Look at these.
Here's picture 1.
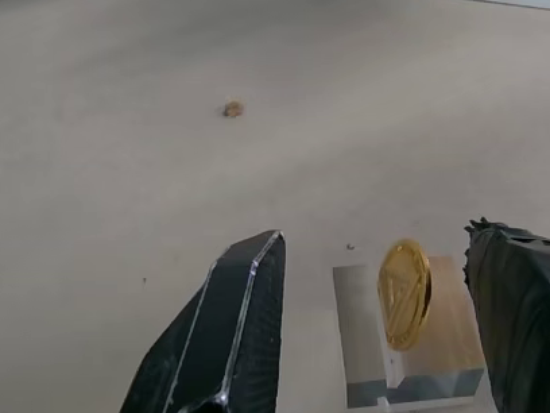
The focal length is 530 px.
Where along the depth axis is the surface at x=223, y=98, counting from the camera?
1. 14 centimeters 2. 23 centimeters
2
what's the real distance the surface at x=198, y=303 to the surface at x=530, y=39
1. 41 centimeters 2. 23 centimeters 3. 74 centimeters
2
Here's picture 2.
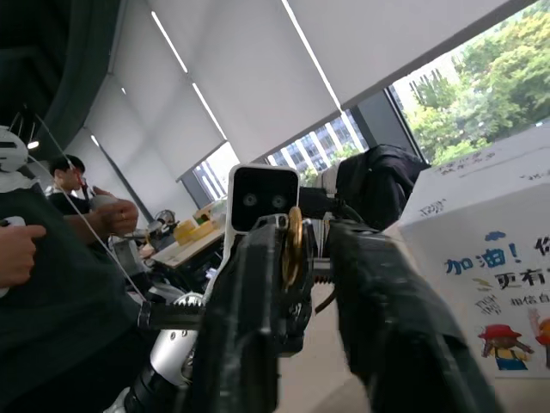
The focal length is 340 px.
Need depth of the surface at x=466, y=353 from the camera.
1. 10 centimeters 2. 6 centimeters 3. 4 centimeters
2
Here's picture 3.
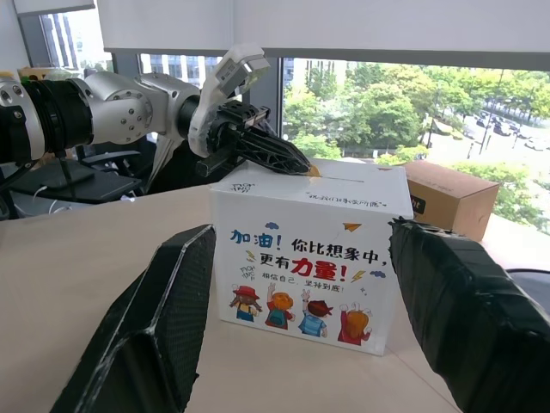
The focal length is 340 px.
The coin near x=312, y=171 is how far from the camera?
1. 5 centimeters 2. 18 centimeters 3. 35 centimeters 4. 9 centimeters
3
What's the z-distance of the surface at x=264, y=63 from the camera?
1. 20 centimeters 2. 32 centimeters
2
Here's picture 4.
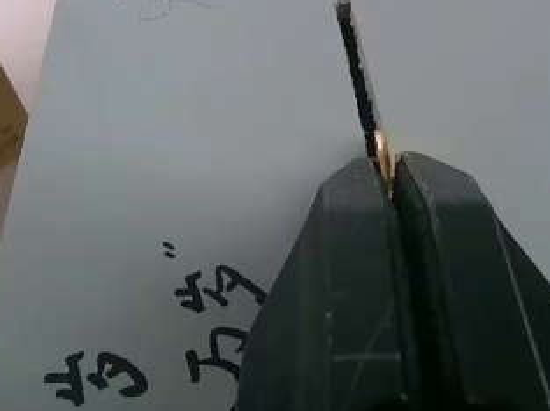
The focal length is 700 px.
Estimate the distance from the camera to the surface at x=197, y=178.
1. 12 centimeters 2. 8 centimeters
1
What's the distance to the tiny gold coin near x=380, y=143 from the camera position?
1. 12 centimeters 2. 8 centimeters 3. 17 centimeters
1
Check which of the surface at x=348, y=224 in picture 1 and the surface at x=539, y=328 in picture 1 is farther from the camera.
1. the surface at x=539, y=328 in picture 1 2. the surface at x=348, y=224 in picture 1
2
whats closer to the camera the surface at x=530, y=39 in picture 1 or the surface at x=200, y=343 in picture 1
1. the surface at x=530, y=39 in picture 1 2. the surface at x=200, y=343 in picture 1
2
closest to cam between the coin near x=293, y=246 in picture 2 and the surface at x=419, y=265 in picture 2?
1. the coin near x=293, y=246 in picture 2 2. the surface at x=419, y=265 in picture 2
1
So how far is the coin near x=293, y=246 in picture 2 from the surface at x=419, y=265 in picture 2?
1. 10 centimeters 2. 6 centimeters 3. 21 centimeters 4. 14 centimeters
4
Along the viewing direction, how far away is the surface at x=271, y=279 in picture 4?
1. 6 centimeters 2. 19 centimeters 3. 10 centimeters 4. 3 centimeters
3
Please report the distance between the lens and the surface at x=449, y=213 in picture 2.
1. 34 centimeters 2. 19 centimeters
2
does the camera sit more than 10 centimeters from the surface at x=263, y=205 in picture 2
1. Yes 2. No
1
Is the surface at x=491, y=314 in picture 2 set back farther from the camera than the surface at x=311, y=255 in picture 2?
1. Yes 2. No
1
